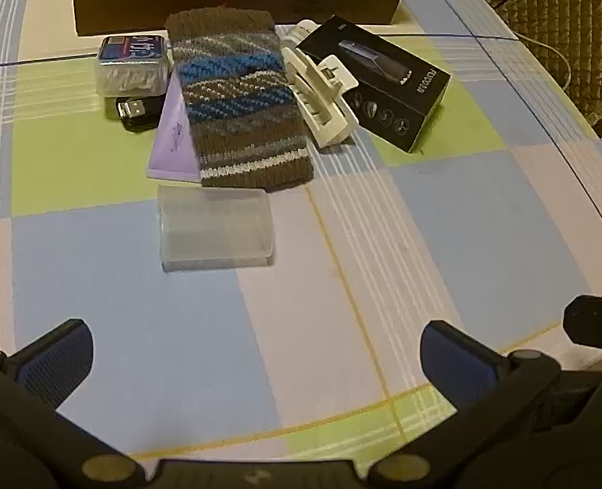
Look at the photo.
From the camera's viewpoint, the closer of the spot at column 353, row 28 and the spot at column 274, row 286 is the spot at column 274, row 286.
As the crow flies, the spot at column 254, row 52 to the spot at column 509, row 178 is 0.26 m.
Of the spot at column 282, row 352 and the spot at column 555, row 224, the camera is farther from the spot at column 555, row 224.
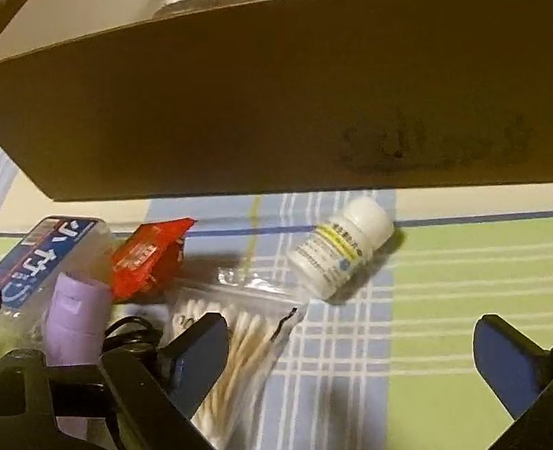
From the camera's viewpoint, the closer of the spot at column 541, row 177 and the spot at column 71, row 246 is the spot at column 541, row 177.
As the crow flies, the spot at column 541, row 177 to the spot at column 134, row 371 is 0.22 m.
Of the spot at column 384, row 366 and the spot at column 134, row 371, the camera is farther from the spot at column 384, row 366.
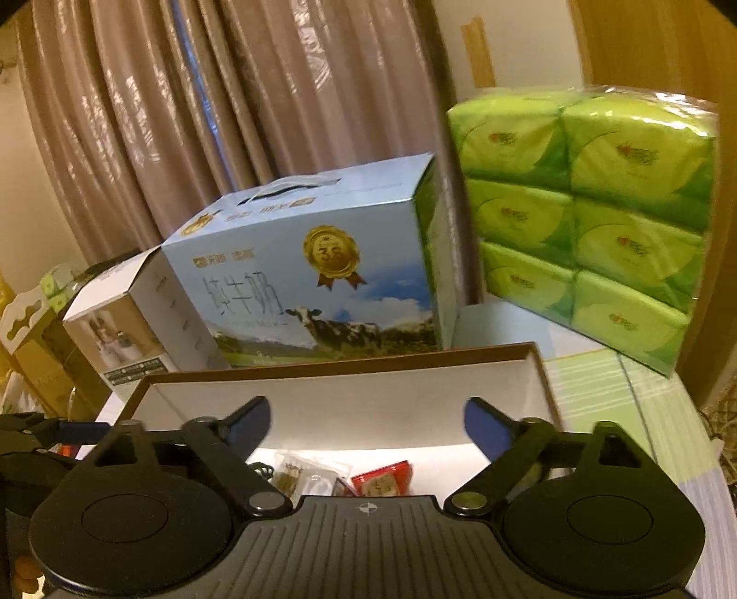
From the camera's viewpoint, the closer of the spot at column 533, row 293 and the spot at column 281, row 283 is the spot at column 281, row 283.
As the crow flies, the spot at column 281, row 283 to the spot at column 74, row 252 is 1.78 m.
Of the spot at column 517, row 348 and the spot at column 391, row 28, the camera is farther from the spot at column 391, row 28.
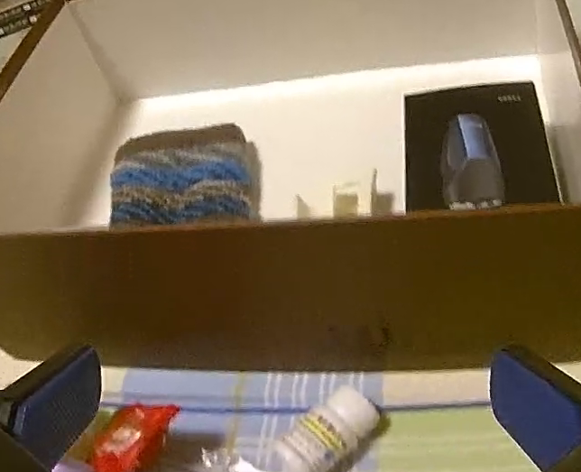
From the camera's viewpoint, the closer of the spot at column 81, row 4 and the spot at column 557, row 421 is the spot at column 557, row 421.
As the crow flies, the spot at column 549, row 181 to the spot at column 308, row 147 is 0.18 m.
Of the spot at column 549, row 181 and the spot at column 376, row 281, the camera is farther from the spot at column 549, row 181.
